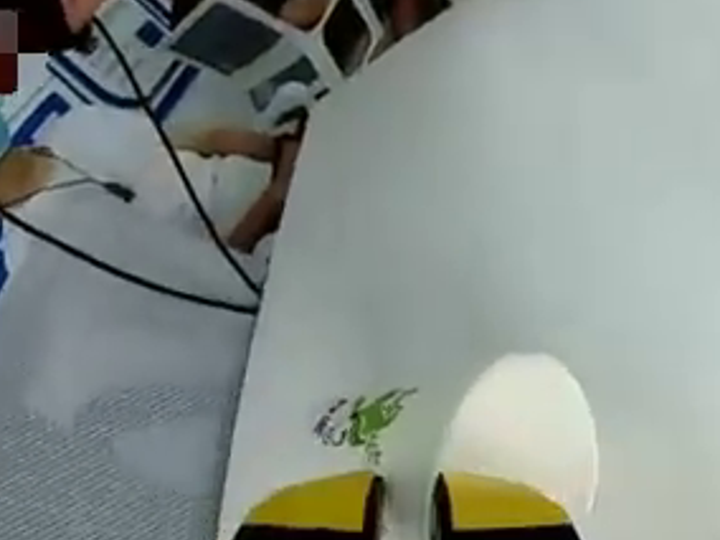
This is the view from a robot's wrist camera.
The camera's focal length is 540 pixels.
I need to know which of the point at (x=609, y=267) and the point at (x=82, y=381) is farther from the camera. Probably the point at (x=82, y=381).
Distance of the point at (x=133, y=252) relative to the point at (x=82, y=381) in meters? Close to 0.106 metres.
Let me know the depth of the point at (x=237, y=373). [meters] The camera is 0.352 metres from the point at (x=237, y=373).
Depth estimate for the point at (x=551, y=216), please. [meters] Around 0.227 metres.
